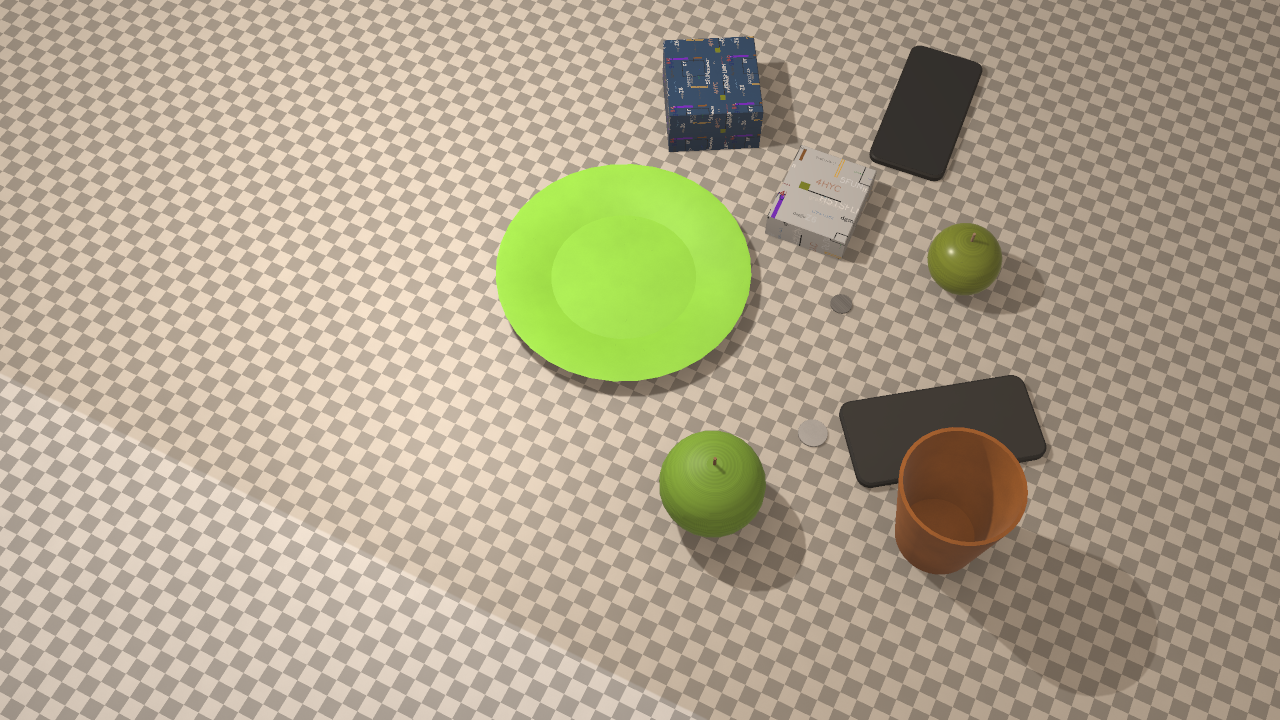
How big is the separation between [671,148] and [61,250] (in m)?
0.546

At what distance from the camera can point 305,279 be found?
1.158 meters

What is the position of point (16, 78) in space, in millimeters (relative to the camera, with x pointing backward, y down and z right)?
(-1264, -266, -590)

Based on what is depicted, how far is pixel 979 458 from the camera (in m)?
0.996

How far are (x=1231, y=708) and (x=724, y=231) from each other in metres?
0.546

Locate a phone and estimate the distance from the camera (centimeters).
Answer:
[926, 113], 123.1 centimeters

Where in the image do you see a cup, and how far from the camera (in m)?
(956, 498), 1.047 m

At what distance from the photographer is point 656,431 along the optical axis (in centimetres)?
108.9

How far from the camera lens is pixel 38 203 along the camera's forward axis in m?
1.197

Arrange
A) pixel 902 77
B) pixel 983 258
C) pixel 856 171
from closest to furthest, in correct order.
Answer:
pixel 983 258
pixel 856 171
pixel 902 77

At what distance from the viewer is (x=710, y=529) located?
100.1 cm

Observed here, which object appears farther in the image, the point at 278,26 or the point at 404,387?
the point at 278,26

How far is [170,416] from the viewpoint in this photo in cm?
109.7

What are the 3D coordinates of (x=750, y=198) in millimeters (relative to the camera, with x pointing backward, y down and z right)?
(-1197, -145, 99)

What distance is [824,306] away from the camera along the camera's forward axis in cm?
114.4

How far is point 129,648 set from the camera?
1005mm

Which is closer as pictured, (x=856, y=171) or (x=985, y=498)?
(x=985, y=498)

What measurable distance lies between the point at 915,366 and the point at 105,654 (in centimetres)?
67.7

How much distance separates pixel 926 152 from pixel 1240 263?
0.941ft
